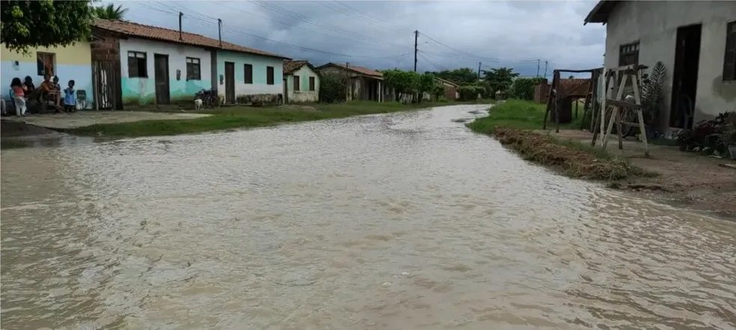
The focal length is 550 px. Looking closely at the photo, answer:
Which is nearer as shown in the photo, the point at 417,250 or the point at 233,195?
the point at 417,250

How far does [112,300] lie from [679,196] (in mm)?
6830

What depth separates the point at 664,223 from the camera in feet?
20.0

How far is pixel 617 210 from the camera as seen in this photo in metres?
6.74

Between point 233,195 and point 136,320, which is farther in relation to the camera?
point 233,195

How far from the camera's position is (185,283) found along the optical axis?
4164mm

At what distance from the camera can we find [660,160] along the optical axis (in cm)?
1011

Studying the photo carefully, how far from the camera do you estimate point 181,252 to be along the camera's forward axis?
489 cm

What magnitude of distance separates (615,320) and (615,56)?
15056mm

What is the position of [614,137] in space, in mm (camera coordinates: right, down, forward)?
(6270, -695, 14102)

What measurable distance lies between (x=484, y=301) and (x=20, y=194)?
6.27 m

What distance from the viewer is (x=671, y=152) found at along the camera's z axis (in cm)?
1125

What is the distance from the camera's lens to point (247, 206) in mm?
6738

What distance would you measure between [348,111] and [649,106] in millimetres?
20246

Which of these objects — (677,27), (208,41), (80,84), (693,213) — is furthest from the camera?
(208,41)

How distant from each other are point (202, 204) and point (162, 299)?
2.99 metres

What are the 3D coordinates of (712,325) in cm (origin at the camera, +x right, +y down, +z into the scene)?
(221, 103, 356)

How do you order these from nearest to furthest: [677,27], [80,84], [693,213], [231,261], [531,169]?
[231,261] → [693,213] → [531,169] → [677,27] → [80,84]

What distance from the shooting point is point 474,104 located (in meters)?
58.0

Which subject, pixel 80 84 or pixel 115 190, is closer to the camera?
pixel 115 190

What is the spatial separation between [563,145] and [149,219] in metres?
8.85

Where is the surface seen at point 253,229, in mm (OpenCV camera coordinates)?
(-1175, 667, 5711)

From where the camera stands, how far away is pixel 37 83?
20.2 meters
